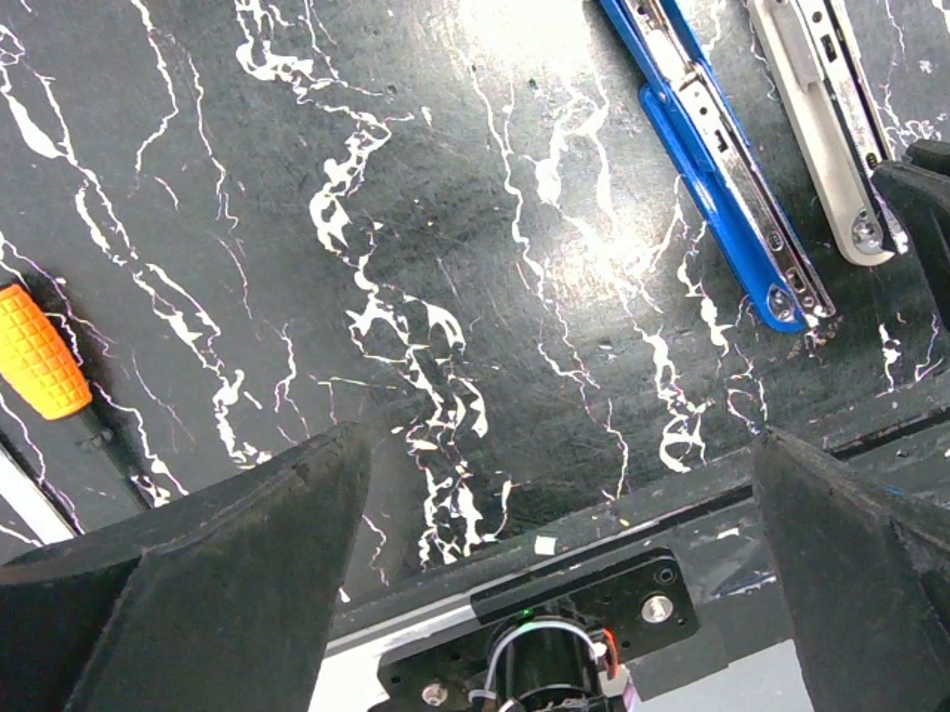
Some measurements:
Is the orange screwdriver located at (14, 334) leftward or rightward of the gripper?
Left
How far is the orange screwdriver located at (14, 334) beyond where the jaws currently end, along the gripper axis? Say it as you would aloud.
Eleven centimetres
